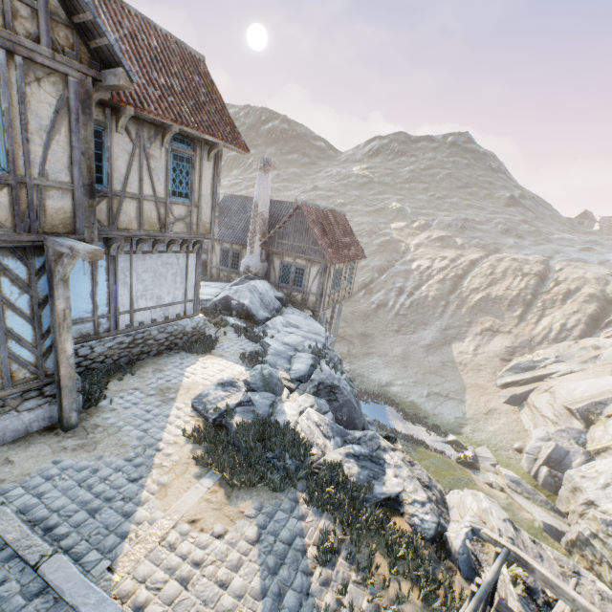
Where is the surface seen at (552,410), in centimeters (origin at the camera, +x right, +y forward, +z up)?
(1966, 2444, -836)

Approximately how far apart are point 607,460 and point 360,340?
22535mm

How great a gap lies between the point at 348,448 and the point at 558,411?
25.9 meters

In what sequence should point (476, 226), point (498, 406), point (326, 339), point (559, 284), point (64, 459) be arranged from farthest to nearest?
point (476, 226), point (559, 284), point (498, 406), point (326, 339), point (64, 459)

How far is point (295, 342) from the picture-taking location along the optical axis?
40.5 feet

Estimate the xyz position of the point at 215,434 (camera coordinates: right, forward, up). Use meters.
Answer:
(-2.05, 6.93, -2.91)

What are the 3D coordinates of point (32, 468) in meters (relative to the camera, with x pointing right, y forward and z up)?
(-5.04, 5.63, -2.98)

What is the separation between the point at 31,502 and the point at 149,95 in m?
8.90

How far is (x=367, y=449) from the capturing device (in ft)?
22.7

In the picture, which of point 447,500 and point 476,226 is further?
point 476,226

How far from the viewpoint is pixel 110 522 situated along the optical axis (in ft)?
16.1

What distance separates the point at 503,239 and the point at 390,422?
53.0m

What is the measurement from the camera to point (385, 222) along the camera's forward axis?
67.9 meters

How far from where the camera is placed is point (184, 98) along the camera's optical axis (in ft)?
28.9

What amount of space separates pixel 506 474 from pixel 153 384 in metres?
21.9

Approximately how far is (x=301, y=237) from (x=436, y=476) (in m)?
16.3

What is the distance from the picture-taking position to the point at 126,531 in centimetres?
482

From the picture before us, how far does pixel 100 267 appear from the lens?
27.2 feet

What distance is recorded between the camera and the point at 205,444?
22.4ft

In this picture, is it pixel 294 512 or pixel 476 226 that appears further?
pixel 476 226

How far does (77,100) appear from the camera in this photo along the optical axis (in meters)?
5.52

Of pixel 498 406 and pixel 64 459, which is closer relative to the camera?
pixel 64 459

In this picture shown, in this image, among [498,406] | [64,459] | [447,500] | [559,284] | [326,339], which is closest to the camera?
[64,459]
